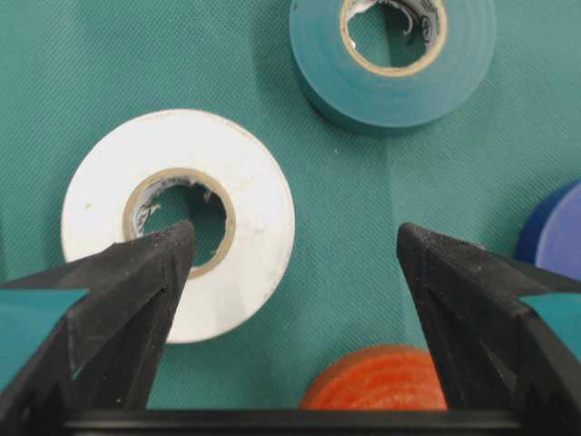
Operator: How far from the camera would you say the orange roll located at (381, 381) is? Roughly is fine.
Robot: 185 mm
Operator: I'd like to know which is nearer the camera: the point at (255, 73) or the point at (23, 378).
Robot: The point at (23, 378)
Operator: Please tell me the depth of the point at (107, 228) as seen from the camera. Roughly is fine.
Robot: 187 mm
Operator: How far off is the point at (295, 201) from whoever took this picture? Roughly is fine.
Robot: 208 mm
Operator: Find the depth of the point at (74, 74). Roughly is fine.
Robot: 210 mm
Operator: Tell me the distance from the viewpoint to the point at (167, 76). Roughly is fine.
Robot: 211 mm
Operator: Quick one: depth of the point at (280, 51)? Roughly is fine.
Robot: 212 mm
